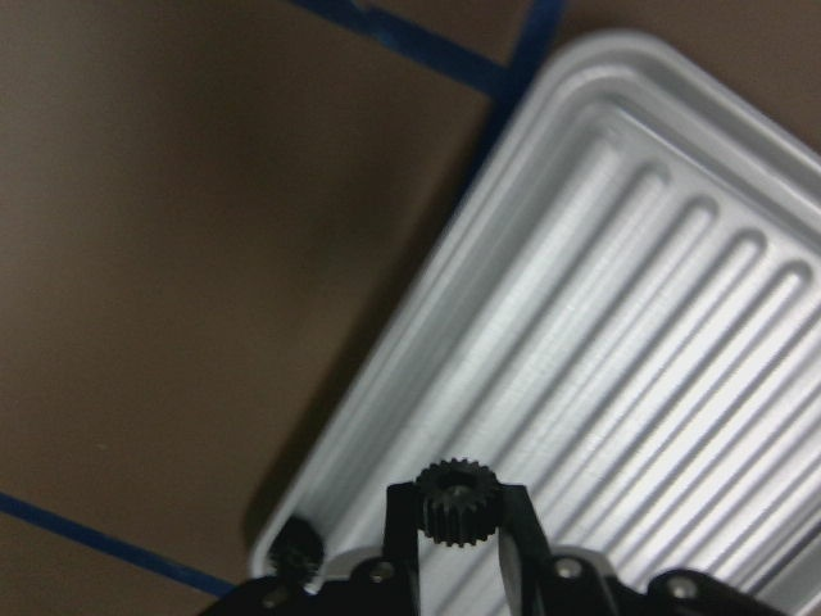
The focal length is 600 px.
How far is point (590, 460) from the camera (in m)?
0.25
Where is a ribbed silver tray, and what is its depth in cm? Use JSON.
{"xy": [606, 334], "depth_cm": 23.4}
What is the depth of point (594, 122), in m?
0.21
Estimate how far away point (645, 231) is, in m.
0.22
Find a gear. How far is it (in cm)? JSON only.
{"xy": [459, 490], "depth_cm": 14.9}
